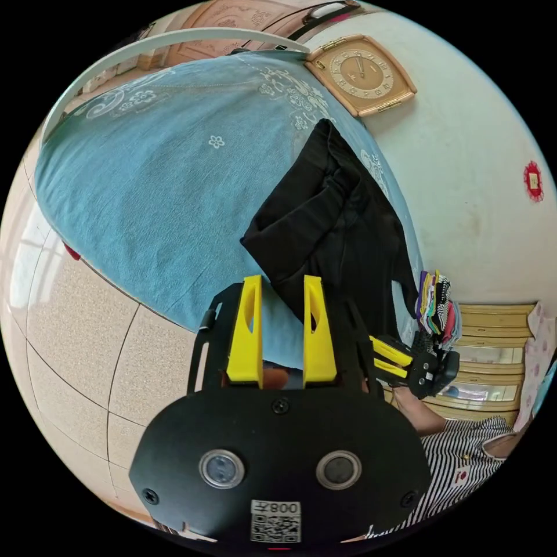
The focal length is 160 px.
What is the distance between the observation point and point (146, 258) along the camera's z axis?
0.11m

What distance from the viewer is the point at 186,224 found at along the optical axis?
0.432 feet

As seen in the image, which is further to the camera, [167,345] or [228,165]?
[167,345]

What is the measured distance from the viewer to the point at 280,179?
204mm

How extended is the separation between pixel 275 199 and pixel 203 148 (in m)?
0.11

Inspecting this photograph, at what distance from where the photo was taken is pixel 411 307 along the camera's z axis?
681 millimetres

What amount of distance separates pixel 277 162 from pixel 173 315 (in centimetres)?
23.5

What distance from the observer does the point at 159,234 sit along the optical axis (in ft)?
0.38

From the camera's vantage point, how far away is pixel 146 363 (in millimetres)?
473

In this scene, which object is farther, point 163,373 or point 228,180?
point 163,373

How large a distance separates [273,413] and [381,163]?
83.6cm

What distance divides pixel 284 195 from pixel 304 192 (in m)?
0.04

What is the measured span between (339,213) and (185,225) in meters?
0.23

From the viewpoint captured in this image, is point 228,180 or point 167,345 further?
point 167,345

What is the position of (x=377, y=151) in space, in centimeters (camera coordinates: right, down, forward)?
(42.5, -57.8, 49.8)

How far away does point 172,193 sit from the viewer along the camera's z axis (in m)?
0.12

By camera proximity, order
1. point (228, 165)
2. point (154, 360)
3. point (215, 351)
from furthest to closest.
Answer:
point (154, 360) → point (228, 165) → point (215, 351)

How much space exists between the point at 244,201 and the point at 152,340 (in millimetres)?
649

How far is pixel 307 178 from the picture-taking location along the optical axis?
220 mm

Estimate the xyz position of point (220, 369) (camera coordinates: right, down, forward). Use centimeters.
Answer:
(-2.7, 3.8, 6.3)

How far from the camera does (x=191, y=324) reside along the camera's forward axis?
14.3cm

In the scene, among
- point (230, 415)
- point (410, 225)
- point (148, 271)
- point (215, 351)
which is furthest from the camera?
point (410, 225)

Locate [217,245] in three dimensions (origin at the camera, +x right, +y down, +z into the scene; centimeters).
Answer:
(-6.2, -3.7, 15.2)
